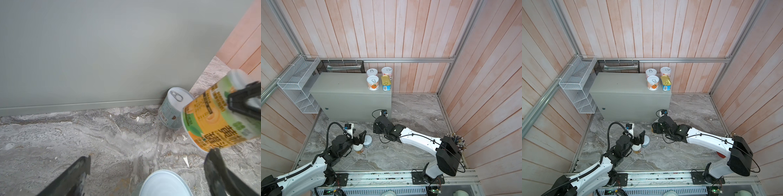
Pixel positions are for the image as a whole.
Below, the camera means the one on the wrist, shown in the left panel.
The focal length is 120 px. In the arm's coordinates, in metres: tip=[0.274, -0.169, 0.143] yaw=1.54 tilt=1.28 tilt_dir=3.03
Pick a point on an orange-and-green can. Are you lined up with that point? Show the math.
Orange-and-green can: at (215, 124)
Going straight down, the gripper lands at: (122, 193)
Gap right in the image ~ 0.087 m
Gap up in the image ~ 0.043 m
Image right, in the arm's axes = (cos(yaw), sin(yaw)) = (cos(1.54), sin(1.54)) = (0.031, 1.000)
Image up, in the arm's axes = (-sin(yaw), cos(yaw)) = (-1.000, 0.031)
Move = gap right * image right + gap up * image up = 0.087 * (0.031, 1.000) + 0.043 * (-1.000, 0.031) = (-0.040, 0.088) m
New position = tip + move = (0.274, -0.169) + (-0.040, 0.088) = (0.234, -0.081) m
Distance to move = sqrt((-0.040)**2 + 0.088**2) = 0.097 m
Lined up (within 0.02 m)? 0.097 >= 0.02, so no
